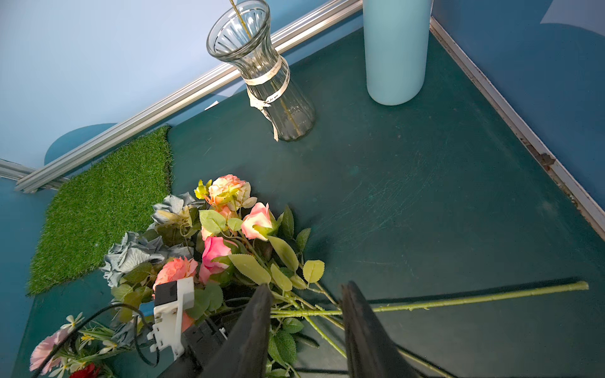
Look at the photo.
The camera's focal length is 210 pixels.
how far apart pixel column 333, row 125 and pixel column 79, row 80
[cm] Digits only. 58.9
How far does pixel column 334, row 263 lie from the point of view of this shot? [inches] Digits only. 13.5
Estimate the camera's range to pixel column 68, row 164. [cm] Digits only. 63.4
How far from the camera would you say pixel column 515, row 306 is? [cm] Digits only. 25.3
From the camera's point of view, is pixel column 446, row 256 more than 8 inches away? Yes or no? Yes.
